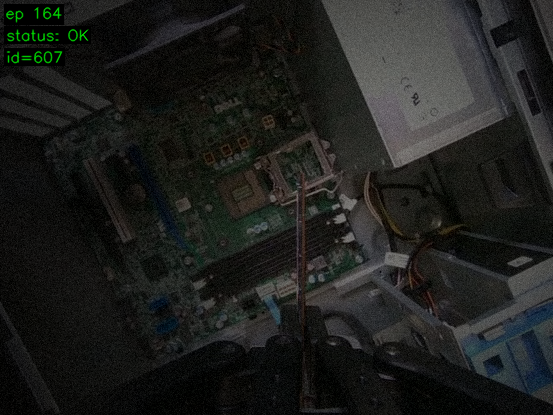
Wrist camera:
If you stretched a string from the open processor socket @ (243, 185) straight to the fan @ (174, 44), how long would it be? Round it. 0.16 m
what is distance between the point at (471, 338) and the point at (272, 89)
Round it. 0.27 m
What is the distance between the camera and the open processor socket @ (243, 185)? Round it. 0.34 m
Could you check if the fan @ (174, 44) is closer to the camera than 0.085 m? nope
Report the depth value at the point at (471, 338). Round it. 0.21 m
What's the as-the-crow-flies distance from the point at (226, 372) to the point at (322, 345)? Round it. 0.03 m
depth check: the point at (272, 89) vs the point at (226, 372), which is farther the point at (272, 89)
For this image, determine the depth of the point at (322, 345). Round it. 0.12 m
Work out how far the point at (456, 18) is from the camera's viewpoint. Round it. 0.20 m
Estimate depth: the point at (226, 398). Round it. 0.10 m
